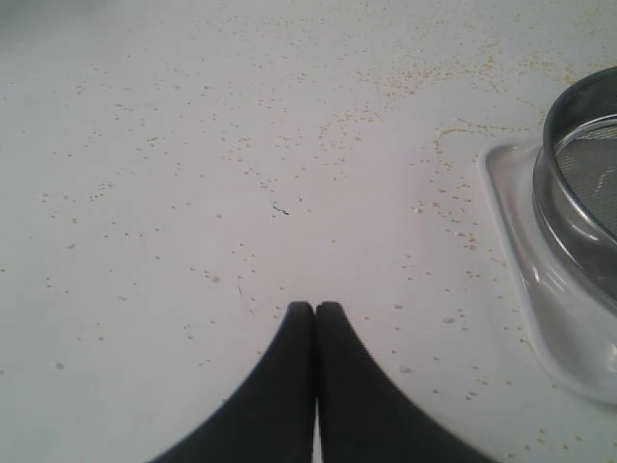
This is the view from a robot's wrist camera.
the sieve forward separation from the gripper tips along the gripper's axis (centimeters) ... 22
